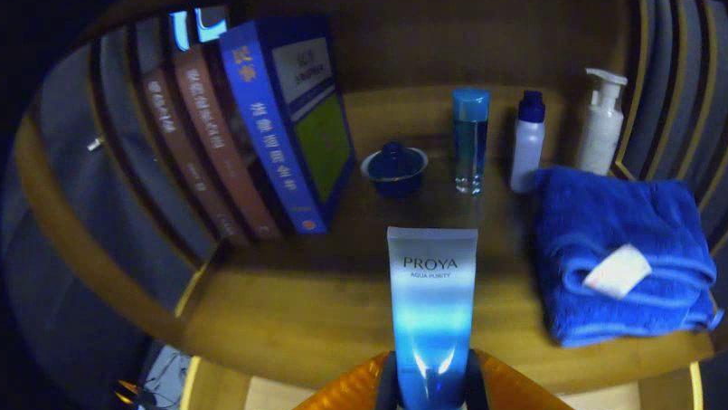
Question: Determine the distance from point 666,164 to the wooden bench at 300,318.
(a) 107 millimeters
(b) 275 millimeters
(c) 441 millimeters
(d) 171 millimeters
Answer: c

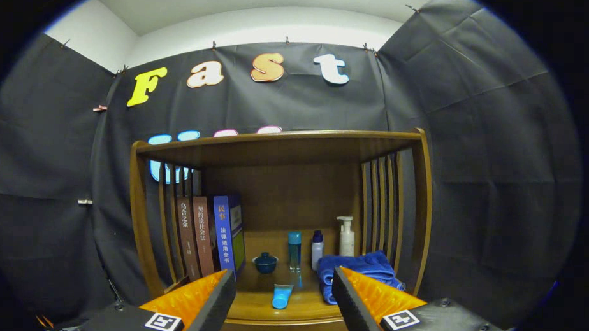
Question: Determine the distance from the small blue tube at 282,296 to the wooden cabinet at 424,205.
(a) 711 millimeters
(b) 362 millimeters
Answer: b

